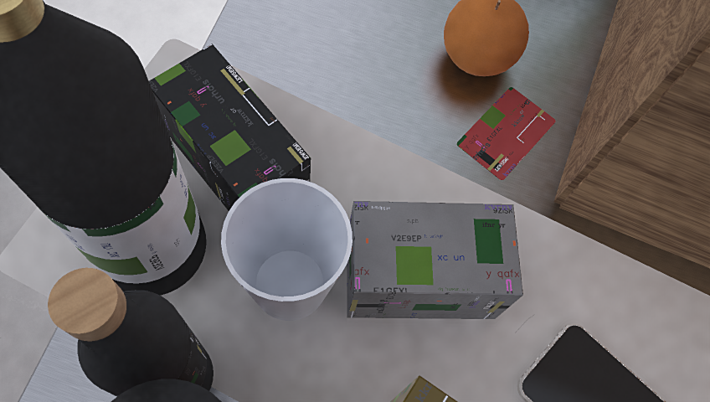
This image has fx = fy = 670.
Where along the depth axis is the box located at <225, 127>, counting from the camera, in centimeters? Approx. 51.0 centimeters
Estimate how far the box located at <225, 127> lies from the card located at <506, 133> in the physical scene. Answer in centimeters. Approx. 26.0 centimeters
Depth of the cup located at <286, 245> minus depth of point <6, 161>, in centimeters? Approx. 22.6 centimeters
